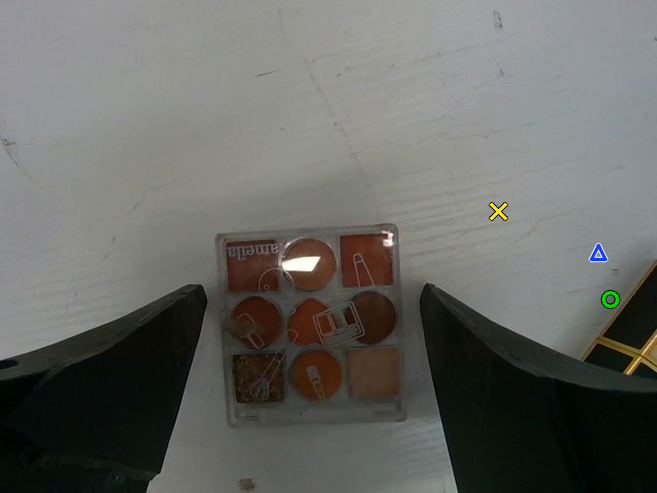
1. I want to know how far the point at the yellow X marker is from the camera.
148 mm
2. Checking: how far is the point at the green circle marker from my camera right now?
147 mm
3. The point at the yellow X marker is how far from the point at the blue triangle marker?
40 mm
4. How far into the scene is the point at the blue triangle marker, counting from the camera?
147 mm
